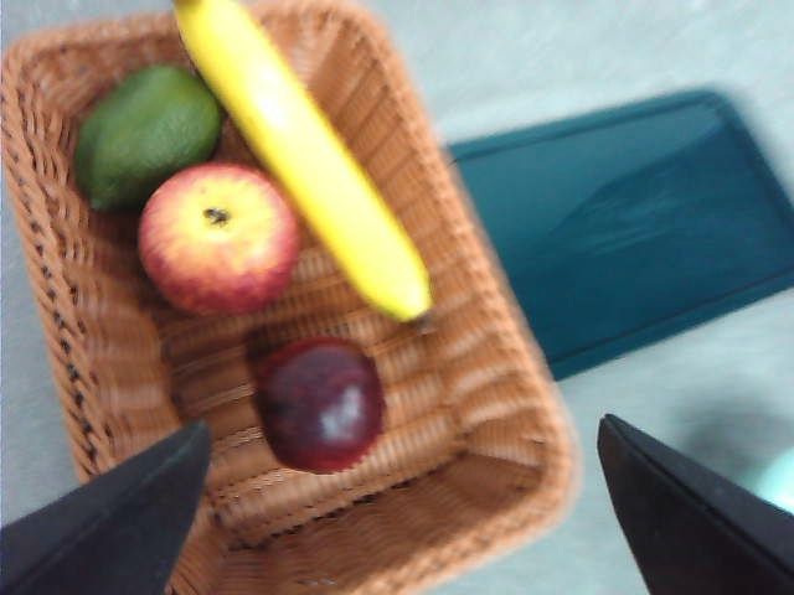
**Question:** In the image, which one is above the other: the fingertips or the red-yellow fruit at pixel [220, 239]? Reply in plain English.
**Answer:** The red-yellow fruit at pixel [220, 239] appears above the fingertips in the image.

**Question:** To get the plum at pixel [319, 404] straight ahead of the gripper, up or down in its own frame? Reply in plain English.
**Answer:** For pointing at the plum at pixel [319, 404], the required vertical shift in the tool frame is down.

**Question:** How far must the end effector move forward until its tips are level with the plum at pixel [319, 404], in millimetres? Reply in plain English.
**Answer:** Measured along the approach axis, the fingertips are short of the plum at pixel [319, 404] by 98 millimetres.

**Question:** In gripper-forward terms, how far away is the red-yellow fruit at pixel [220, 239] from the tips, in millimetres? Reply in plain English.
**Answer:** Along the gripper's pointing direction, the red-yellow fruit at pixel [220, 239] lies ahead of the fingertips by 128 millimetres.

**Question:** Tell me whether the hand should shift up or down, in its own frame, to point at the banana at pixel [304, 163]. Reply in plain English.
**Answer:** In gripper coordinates, the vertical direction toward the banana at pixel [304, 163] is up.

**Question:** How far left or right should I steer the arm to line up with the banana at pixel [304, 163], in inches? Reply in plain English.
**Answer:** The TCP must translate sideways to align with the banana at pixel [304, 163], by 2.1 inches to the left.

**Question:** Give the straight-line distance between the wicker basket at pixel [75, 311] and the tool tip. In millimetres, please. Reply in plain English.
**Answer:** The wicker basket at pixel [75, 311] sits 178 millimetres from the gripper's fingertips.

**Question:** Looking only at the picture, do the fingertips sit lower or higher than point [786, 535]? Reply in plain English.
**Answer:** The fingertips are higher in the picture.

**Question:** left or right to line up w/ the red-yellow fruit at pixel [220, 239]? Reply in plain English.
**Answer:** To bring the tool in line with the red-yellow fruit at pixel [220, 239], nudge it left.

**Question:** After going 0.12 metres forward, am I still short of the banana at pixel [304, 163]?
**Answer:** yes

